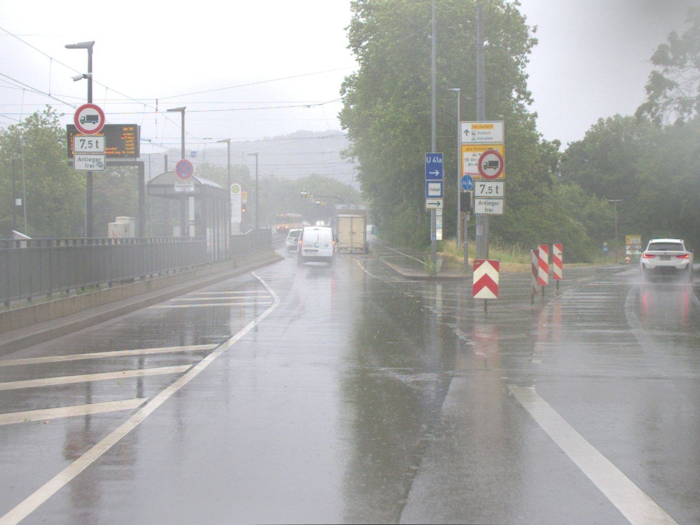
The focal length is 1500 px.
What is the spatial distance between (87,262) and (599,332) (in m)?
9.89

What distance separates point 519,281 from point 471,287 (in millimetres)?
954

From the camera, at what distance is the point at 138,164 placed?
28.5m

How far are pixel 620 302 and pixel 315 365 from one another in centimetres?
603

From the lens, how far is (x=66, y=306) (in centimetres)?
2342

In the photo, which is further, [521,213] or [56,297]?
[521,213]

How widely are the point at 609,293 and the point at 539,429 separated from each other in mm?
2952

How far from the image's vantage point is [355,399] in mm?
29304

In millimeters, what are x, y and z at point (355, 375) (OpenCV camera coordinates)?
(107, 2188, 29359)

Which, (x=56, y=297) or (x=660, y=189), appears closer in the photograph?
(x=56, y=297)

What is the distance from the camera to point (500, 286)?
96.4ft

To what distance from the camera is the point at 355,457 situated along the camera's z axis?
29.2 metres

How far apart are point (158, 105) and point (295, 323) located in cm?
495

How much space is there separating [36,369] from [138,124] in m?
4.95

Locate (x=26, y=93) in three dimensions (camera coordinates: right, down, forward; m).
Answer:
(-6.08, -3.15, 28.17)

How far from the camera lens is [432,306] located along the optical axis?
2939 centimetres

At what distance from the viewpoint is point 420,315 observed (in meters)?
29.4

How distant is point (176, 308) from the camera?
1129 inches

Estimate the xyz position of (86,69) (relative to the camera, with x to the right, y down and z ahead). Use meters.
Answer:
(-4.96, -3.61, 28.24)

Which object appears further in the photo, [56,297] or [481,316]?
[481,316]

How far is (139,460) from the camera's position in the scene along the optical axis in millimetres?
28549
